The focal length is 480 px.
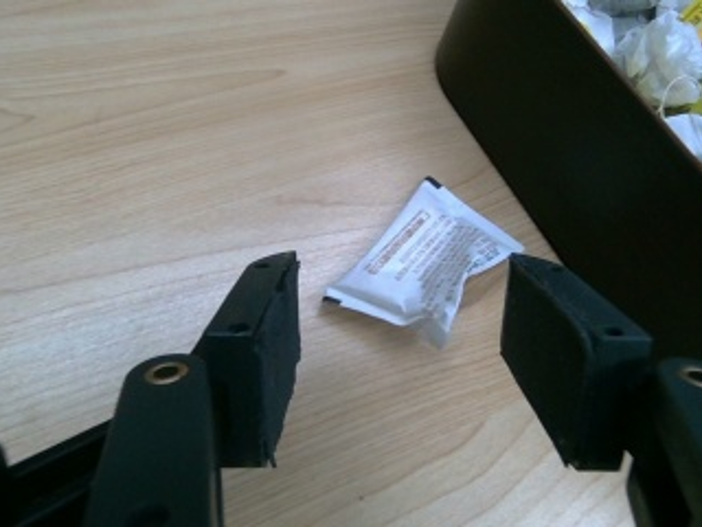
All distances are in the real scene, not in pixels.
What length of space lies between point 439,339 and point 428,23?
0.17 metres

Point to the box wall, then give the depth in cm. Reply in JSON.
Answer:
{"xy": [591, 165], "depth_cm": 16.1}

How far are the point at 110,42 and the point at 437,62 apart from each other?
0.14 meters

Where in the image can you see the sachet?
[426, 260]

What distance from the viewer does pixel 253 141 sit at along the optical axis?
0.18m

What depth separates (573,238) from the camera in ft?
0.59

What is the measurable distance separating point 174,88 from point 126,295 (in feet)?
0.28

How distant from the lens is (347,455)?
0.468 ft

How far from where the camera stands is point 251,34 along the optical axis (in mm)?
208

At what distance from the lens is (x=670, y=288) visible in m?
0.15

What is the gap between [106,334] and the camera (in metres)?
0.14

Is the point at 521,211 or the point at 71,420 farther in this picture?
the point at 521,211

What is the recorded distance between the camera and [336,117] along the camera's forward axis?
0.646ft

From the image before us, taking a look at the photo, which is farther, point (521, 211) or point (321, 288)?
point (521, 211)

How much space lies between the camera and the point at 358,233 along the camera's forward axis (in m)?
0.17

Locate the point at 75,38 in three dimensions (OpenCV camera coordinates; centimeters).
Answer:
(-10.8, -8.9, 18.6)

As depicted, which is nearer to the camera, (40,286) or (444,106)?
(40,286)

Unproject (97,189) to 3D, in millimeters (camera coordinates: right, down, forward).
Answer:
(-85, -25, 159)

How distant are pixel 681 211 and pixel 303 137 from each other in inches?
5.16
